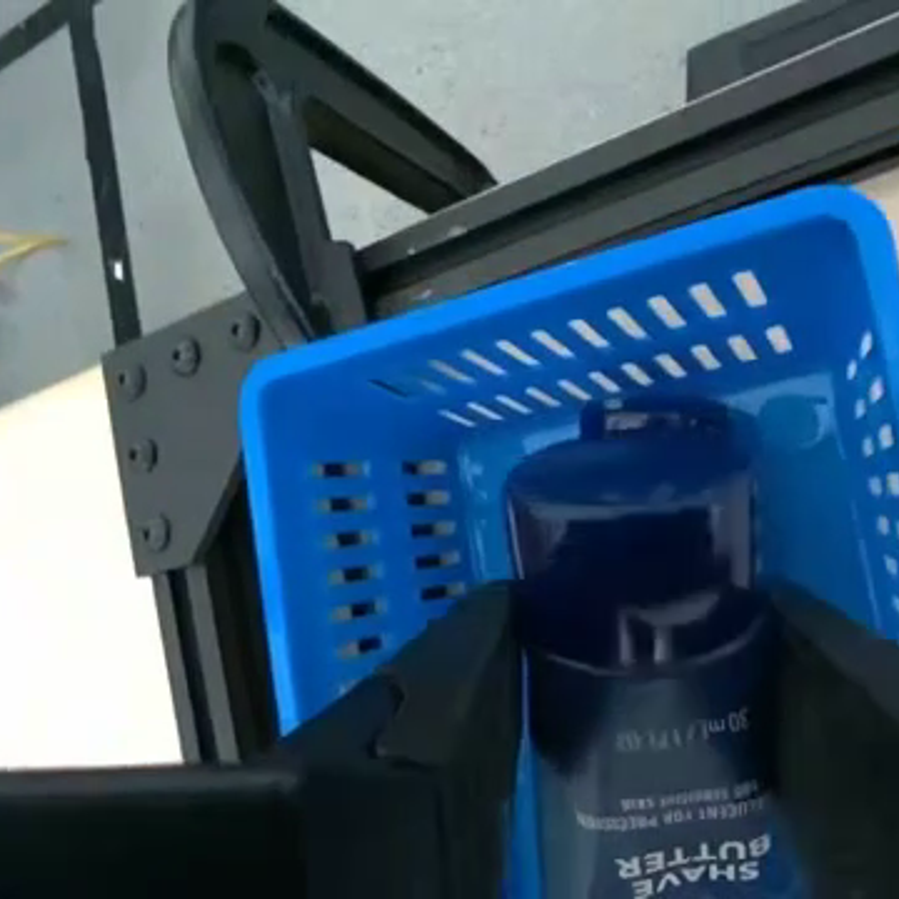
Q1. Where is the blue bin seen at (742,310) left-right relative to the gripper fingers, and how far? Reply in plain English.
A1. Roughly 2.2 centimetres to the right for the blue bin seen at (742,310).

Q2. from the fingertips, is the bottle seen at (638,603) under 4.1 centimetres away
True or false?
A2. true

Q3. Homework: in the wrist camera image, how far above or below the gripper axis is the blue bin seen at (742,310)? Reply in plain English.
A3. Jog 3.2 centimetres up.

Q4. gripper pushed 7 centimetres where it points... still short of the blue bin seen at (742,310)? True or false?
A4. false

